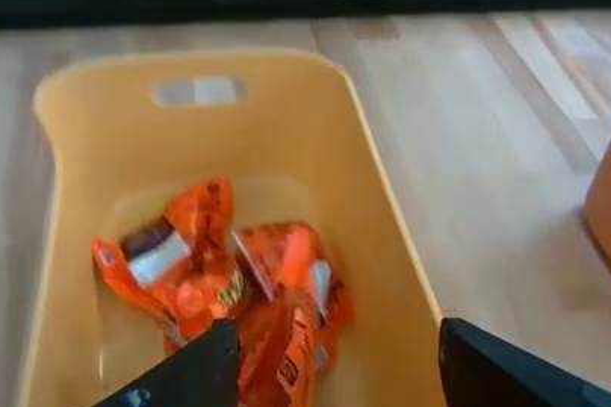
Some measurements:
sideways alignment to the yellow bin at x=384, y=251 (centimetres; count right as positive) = +2.0
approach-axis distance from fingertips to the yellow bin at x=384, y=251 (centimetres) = 8.7
